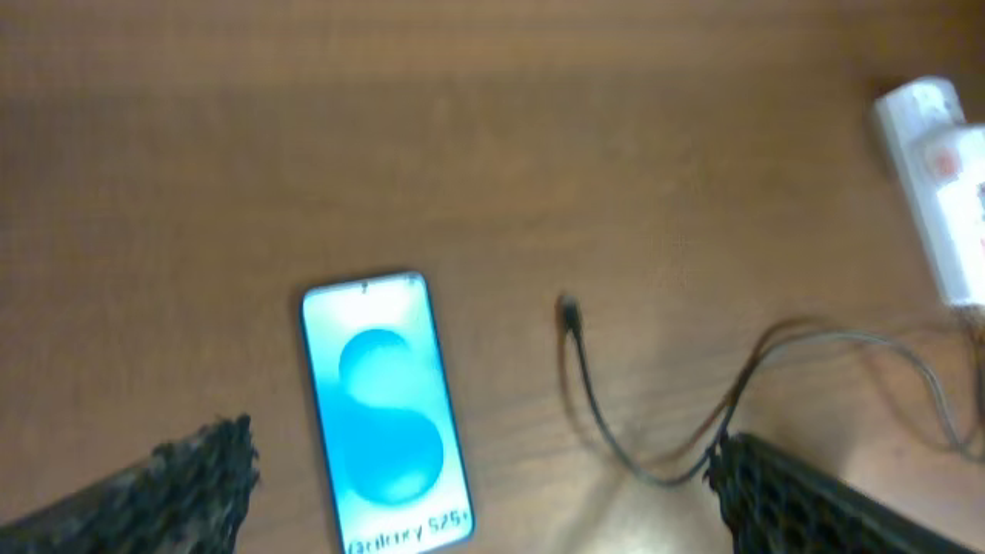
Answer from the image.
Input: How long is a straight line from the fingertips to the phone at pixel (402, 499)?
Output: 21.6 cm
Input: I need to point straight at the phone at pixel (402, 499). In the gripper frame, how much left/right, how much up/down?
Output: 5.1 cm left; 16.6 cm down
